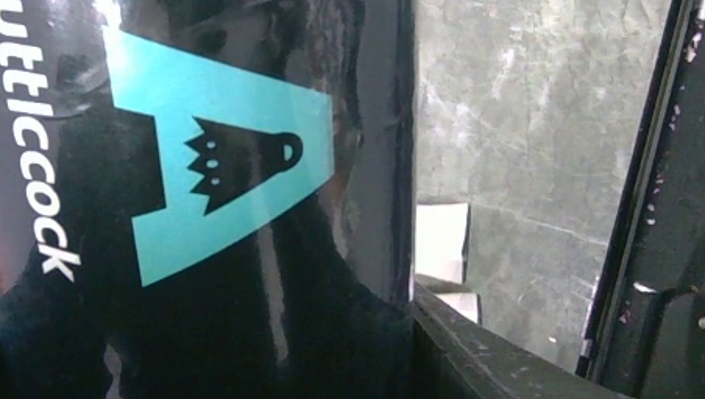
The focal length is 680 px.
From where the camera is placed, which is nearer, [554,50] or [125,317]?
[125,317]

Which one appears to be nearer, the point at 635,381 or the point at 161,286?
the point at 161,286

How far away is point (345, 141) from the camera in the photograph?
0.076 metres

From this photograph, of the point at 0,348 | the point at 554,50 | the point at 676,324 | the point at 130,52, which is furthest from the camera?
the point at 554,50

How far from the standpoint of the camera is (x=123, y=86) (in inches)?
2.54

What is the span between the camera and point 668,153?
0.901 feet

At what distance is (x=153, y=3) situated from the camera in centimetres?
6.2

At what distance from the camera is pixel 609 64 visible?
0.281m

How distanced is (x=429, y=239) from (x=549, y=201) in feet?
0.176

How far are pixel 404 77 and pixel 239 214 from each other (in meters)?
0.028

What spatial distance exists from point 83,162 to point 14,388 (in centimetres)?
4.4

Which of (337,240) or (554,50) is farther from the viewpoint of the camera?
(554,50)

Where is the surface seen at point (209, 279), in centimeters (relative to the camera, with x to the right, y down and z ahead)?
(-1.6, 0.9, 7.3)

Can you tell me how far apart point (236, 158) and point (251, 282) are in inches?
0.58

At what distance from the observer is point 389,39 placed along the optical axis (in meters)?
0.079

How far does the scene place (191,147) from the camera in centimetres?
6.8

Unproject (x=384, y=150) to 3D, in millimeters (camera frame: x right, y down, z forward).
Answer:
(3, -6, 82)

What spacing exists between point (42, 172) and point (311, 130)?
2.9cm

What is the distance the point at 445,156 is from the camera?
0.286 meters

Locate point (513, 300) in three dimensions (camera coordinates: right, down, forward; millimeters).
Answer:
(62, 40, 279)

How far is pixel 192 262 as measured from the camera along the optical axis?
72 mm

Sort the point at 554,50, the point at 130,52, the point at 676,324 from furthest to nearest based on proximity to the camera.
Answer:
the point at 554,50, the point at 676,324, the point at 130,52
